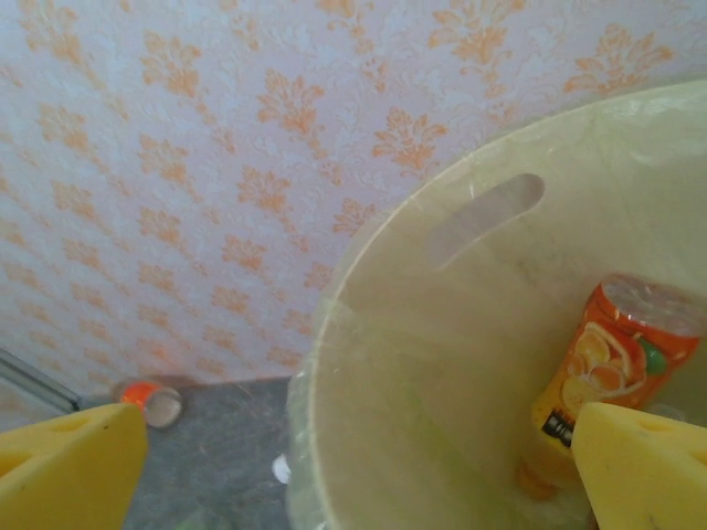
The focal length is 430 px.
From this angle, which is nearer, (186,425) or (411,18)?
(411,18)

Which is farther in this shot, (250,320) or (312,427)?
(250,320)

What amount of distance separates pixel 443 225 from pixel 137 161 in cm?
30.2

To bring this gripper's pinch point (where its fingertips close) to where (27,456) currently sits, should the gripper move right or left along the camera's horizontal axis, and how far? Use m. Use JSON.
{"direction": "left", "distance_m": 0.053}

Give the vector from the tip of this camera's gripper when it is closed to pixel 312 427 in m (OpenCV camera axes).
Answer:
(-0.018, 0.029, 0.074)

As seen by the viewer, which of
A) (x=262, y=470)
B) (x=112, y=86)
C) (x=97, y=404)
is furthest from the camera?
(x=97, y=404)

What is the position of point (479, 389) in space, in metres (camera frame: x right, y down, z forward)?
(0.086, 0.090, 0.302)

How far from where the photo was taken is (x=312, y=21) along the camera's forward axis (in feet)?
0.93

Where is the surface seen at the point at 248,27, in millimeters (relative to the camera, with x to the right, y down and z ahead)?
(-75, -161, 294)

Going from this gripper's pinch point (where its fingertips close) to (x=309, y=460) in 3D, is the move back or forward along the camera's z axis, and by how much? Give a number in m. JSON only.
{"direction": "forward", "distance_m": 0.065}

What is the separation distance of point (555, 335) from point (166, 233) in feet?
1.29

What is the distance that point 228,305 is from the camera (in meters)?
0.54

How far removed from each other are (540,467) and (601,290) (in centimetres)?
15.0

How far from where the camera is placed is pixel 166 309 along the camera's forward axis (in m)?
0.57

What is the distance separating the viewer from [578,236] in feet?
0.91

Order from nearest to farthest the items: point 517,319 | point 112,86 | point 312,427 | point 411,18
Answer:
point 312,427
point 411,18
point 517,319
point 112,86

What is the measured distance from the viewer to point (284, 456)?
49.0 centimetres

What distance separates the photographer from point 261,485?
516 mm

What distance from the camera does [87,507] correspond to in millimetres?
75

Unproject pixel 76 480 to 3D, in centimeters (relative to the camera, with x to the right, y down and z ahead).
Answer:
(-4.7, 3.7, 7.2)

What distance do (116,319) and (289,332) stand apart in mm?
270

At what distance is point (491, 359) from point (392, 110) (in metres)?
0.19

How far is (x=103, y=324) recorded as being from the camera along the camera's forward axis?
639 mm

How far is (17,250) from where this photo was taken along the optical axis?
54.4 centimetres

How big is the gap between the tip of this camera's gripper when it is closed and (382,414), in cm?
11.0

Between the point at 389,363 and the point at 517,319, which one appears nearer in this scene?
the point at 389,363

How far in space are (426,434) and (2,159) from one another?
0.48 m
